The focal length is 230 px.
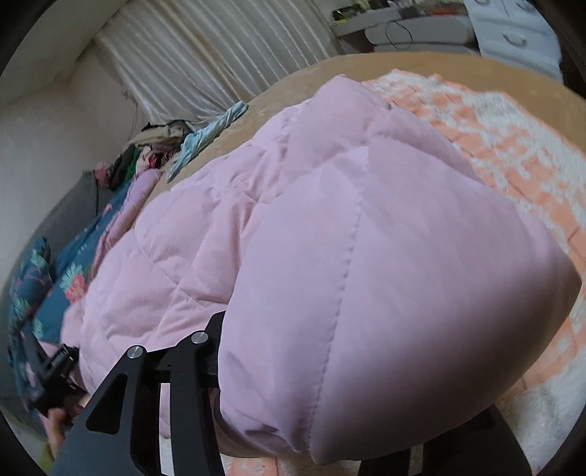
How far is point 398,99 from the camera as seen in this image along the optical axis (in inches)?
10.74

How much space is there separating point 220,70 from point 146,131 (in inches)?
39.90

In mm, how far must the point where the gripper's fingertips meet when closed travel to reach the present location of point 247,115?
928

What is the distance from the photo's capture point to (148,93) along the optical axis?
1.730m

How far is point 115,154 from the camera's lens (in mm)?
1991

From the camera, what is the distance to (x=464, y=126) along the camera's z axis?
173mm

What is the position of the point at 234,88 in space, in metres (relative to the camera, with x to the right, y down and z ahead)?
(-0.625, -1.656, 1.988)

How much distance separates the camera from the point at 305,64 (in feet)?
6.306

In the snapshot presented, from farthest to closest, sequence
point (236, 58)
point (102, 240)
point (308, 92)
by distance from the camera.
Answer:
point (236, 58) → point (102, 240) → point (308, 92)

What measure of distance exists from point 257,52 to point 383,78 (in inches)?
87.09

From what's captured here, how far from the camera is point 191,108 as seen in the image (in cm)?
202.8

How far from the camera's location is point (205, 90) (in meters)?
1.921

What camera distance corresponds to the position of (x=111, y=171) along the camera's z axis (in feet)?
5.093

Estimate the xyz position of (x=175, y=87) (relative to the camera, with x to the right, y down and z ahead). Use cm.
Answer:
(-127.5, -167.7, 180.2)

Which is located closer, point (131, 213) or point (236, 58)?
point (131, 213)

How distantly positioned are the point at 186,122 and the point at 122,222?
1.800m

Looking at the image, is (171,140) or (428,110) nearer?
(428,110)

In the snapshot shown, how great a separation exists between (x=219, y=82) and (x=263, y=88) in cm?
49.4

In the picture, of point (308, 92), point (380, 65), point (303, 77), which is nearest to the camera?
point (380, 65)

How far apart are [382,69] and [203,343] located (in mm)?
670

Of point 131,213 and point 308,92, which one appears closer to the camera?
point 308,92

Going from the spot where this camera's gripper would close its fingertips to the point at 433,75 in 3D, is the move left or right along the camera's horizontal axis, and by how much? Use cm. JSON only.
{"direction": "right", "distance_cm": 26.3}

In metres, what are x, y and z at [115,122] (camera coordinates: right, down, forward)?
(-2.227, -1.497, 1.887)

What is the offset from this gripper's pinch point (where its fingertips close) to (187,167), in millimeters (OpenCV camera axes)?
(-432, -338, 695)

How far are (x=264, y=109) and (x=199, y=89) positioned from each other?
1865 mm

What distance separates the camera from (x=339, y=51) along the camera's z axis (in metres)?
1.828
